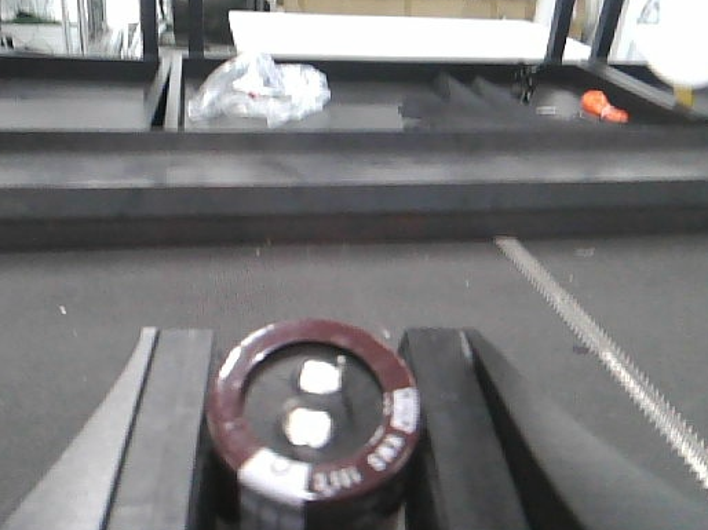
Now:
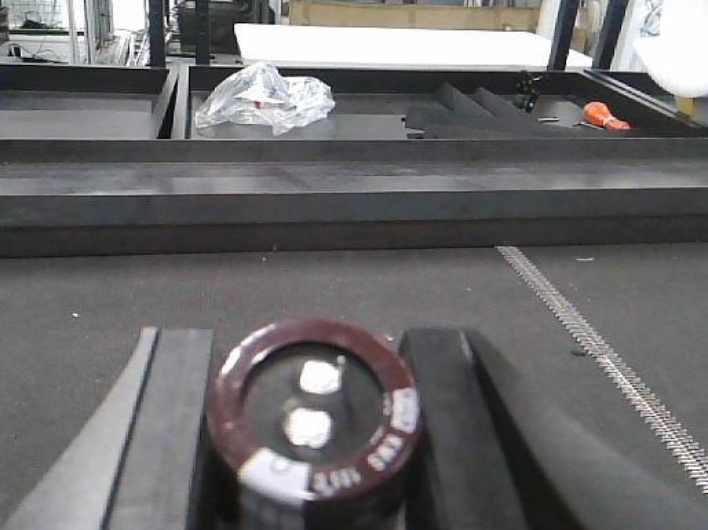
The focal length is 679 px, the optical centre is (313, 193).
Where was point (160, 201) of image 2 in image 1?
[151, 193]
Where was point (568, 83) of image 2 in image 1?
[565, 74]
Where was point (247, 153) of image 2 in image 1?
[241, 144]
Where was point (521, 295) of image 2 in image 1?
[520, 289]
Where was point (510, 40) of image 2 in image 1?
[507, 29]
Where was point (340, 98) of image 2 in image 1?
[336, 88]
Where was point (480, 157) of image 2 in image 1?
[477, 148]
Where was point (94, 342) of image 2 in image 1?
[82, 338]
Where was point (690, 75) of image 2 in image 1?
[689, 67]
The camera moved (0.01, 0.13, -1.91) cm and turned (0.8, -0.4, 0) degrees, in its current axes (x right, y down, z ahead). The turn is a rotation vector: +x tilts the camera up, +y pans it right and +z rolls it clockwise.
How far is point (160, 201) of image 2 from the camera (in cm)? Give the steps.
Match in image 1: (151, 193)
Lens distortion: small
Corrected for the turn = (151, 193) rotated by (-0.8, 0.4, 0) degrees = (156, 202)
Shift in x = 156 - 160 = -4 px, too small to triangulate
Estimated depth ~ 77.2 cm
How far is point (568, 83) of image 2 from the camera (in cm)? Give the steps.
Match in image 1: (565, 74)
Lens distortion: small
Corrected for the turn = (565, 74) rotated by (-0.8, 0.4, 0) degrees = (570, 83)
Shift in x = 570 - 568 = 2 px, too small to triangulate
Estimated depth ~ 188.9 cm
